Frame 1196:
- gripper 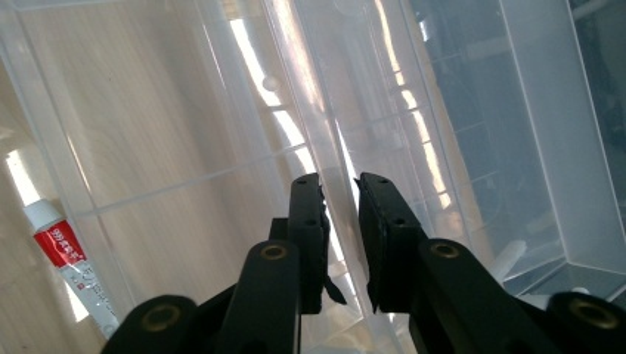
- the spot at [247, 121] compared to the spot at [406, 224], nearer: The spot at [406, 224].
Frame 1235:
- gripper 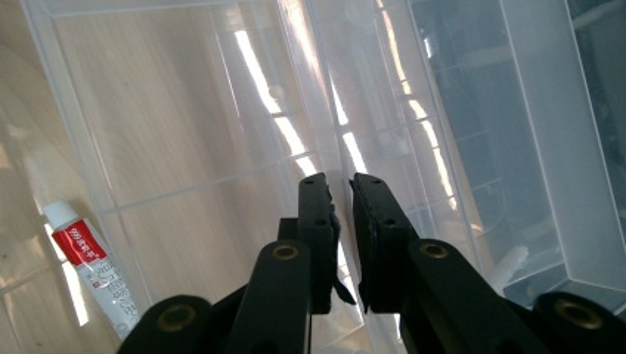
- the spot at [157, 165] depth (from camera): 246 millimetres.
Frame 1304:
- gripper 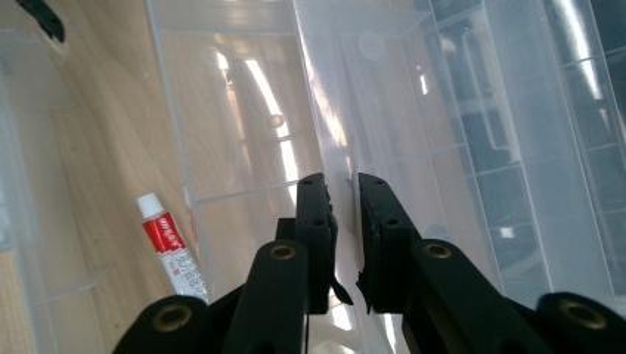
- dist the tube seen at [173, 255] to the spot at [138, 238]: 35 millimetres.
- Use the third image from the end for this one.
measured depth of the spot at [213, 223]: 256 millimetres.
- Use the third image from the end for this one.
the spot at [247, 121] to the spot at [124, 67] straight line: 98 millimetres.
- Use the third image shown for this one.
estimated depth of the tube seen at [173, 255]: 233 millimetres.
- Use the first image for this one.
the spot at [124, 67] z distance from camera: 239 millimetres.
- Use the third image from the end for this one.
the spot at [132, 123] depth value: 239 millimetres.
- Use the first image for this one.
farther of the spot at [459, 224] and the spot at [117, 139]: The spot at [459, 224].
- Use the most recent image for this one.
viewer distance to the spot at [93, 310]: 224 millimetres.
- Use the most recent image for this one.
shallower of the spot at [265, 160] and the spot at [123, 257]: The spot at [123, 257].
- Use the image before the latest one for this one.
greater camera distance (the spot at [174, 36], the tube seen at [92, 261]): The spot at [174, 36].
